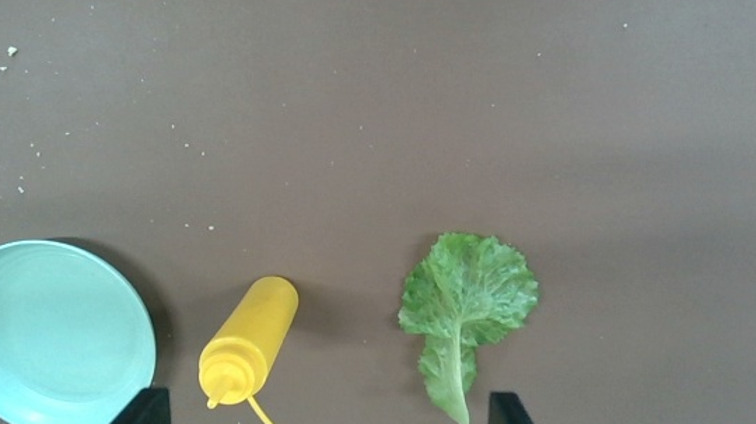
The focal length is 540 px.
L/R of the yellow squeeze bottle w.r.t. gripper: Left
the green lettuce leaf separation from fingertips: 33 cm
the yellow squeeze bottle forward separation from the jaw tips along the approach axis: 19 cm
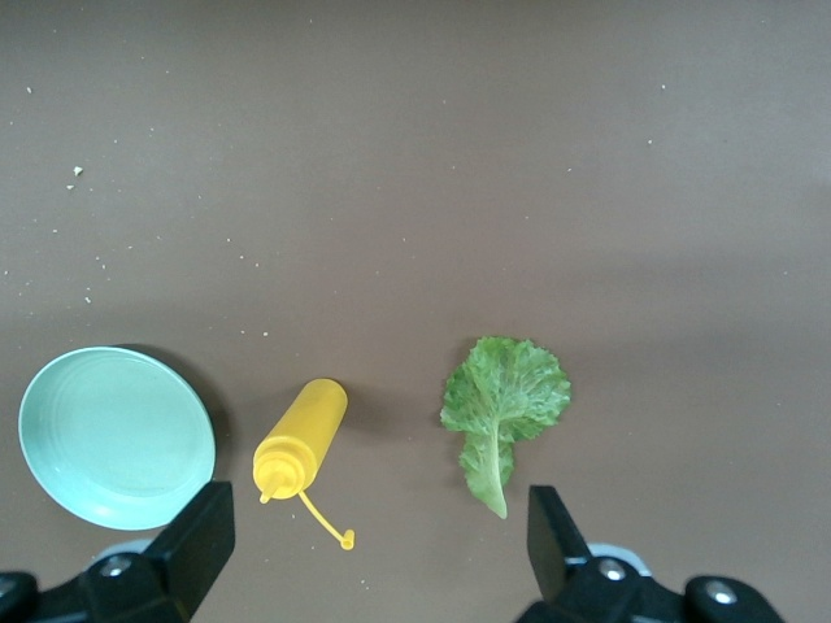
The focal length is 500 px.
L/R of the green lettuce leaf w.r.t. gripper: Right
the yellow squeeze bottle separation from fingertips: 21 cm
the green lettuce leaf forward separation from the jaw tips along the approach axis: 30 cm
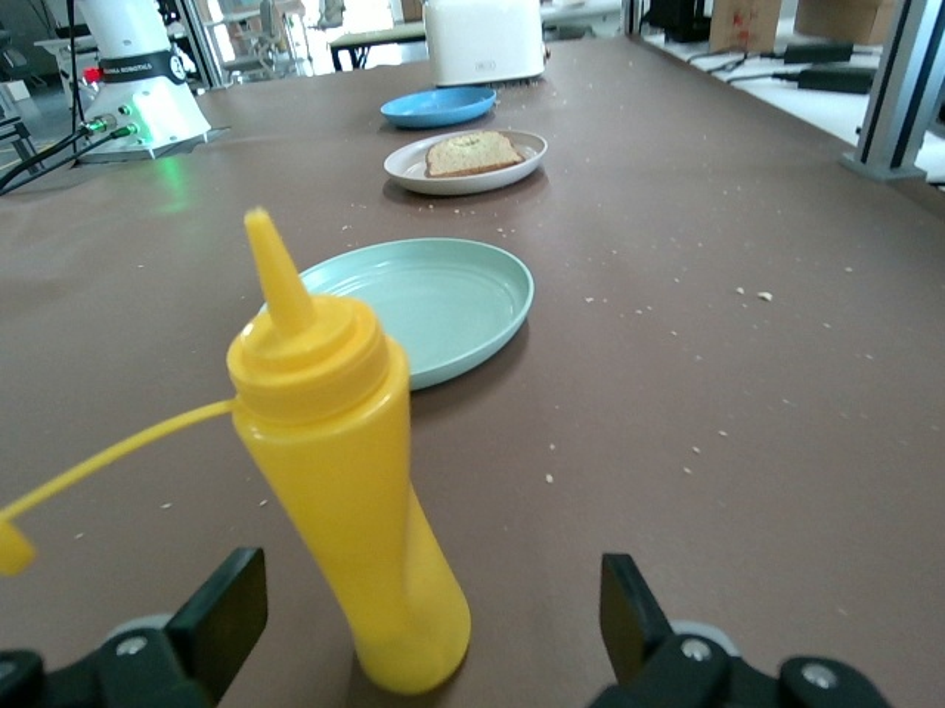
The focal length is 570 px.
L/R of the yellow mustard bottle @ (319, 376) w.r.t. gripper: Left
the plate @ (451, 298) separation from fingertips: 29 cm
